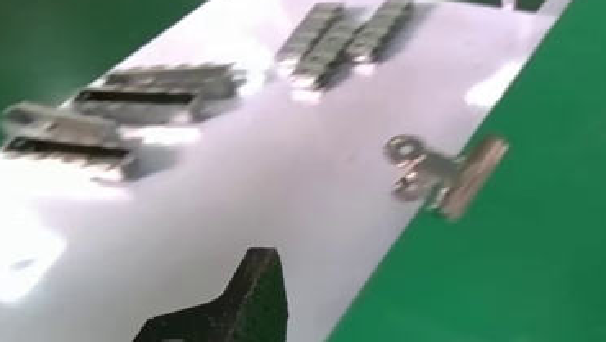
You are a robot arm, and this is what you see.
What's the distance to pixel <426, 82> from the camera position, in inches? 27.8 in
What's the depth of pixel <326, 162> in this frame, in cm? 63.9 cm
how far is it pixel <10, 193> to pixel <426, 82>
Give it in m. 0.386 m
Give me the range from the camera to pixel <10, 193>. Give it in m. 0.683 m
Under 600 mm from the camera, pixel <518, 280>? yes
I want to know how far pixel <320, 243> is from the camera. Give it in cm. 56.7 cm
